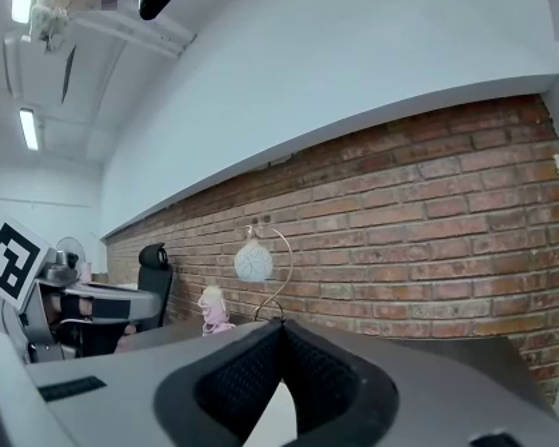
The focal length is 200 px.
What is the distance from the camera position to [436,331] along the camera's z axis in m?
0.46

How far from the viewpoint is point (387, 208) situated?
575 millimetres

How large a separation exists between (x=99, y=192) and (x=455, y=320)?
199.95 inches

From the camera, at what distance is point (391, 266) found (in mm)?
558

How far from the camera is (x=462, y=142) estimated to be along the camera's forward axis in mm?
439

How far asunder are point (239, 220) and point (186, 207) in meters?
0.55

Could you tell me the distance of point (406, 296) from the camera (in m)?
0.53

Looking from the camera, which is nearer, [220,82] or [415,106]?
[415,106]

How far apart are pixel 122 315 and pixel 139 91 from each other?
286.1cm

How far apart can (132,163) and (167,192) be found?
108.7 cm

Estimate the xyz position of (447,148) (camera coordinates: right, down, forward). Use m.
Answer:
(0.495, -0.221, 0.467)

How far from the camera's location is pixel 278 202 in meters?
0.83

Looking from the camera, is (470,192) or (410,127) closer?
(470,192)

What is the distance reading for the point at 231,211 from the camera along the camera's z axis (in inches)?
39.47

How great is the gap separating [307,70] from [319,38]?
0.503ft

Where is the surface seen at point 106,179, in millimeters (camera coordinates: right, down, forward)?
(-3064, -771, 2900)

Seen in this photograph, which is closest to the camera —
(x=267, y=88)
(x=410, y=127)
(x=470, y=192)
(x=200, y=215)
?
(x=470, y=192)

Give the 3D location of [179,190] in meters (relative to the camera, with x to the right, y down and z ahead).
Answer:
(-0.565, -0.187, 1.067)

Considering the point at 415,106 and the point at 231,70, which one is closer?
the point at 415,106

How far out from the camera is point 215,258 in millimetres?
1070

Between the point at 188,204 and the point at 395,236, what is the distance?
3.926 ft

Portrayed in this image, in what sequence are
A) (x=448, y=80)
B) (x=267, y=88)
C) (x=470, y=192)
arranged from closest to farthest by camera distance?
(x=448, y=80)
(x=470, y=192)
(x=267, y=88)

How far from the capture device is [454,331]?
42.7cm
